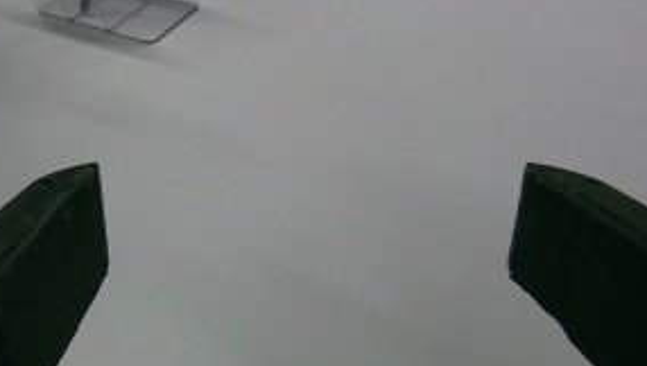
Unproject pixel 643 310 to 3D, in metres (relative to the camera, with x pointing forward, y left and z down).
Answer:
(0.077, -0.045, 0.018)

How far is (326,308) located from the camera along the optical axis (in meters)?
0.197

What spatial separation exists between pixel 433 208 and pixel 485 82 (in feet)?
0.329

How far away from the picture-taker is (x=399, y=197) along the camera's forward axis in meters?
0.234

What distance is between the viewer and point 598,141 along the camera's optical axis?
10.12 inches

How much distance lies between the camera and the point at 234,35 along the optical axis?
0.330m

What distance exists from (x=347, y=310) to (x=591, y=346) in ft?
0.385

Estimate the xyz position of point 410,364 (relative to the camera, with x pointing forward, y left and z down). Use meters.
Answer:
(0.184, -0.030, 0.065)

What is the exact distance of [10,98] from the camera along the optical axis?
11.40 inches

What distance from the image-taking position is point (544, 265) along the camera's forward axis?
97mm

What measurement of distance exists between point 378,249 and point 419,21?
18.5cm

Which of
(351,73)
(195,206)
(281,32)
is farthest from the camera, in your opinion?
(281,32)

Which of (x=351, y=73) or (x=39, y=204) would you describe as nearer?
(x=39, y=204)

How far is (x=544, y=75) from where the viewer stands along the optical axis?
29.2cm

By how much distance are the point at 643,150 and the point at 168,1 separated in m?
0.289

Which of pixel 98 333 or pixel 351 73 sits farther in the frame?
pixel 351 73

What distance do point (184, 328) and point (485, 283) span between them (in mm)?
120

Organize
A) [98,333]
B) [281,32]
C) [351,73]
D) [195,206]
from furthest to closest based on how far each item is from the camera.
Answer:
[281,32] > [351,73] > [195,206] > [98,333]

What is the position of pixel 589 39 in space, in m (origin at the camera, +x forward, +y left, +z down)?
(0.315, -0.160, -0.088)

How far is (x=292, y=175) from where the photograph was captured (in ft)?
0.801

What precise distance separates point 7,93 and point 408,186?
10.10 inches

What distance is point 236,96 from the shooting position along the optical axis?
0.938 feet

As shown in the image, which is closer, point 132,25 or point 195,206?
point 195,206
